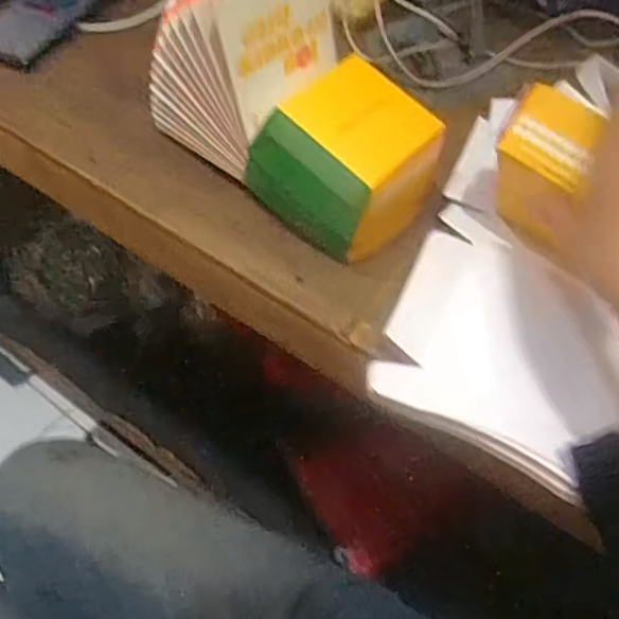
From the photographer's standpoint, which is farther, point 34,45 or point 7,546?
point 34,45

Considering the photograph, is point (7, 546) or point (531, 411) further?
point (7, 546)

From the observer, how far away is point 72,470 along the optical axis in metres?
0.562

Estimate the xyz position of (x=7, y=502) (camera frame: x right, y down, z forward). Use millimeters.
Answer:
(-258, 165, 545)

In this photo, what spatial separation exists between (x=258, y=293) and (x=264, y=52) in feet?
0.574

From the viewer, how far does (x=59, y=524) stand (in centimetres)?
54.6

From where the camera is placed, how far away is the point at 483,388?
40.9 cm

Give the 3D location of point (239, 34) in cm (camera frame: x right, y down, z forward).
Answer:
(-4.8, -18.9, 43.8)

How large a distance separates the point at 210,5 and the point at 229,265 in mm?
182

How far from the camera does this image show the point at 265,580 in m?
0.482

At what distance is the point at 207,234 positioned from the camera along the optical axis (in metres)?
0.510

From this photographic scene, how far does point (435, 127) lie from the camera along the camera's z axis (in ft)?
1.530

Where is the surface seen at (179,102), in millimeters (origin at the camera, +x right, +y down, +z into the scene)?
(-105, -168, 516)

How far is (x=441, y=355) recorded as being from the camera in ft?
1.387

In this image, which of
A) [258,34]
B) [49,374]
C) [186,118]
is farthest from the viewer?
[49,374]

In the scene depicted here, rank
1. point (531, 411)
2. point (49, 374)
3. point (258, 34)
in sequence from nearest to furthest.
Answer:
1. point (531, 411)
2. point (258, 34)
3. point (49, 374)

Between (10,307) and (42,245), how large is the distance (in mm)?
161

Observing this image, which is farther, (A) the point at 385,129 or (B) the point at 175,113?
(B) the point at 175,113

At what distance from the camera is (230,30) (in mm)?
432

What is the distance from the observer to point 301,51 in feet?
1.588

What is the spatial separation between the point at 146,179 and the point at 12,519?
0.313 meters

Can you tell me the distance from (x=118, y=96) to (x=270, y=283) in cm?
26.2

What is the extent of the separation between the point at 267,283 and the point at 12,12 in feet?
1.427
